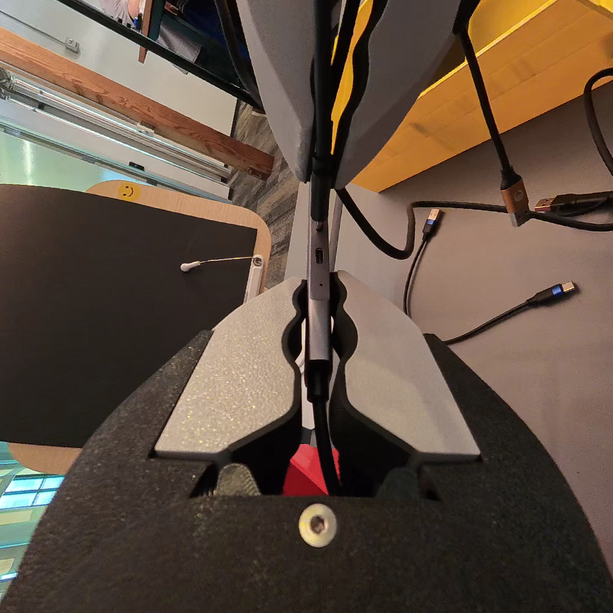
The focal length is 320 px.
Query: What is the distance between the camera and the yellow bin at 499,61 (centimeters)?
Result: Approx. 22.3 centimeters.
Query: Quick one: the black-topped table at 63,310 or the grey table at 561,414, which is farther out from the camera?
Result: The black-topped table.
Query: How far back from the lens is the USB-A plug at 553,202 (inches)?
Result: Approx. 9.5 inches.
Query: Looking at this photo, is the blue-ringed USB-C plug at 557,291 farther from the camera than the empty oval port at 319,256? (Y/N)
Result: Y.
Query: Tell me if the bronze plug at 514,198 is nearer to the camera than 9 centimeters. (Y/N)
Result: N.
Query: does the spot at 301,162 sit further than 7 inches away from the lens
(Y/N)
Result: N.
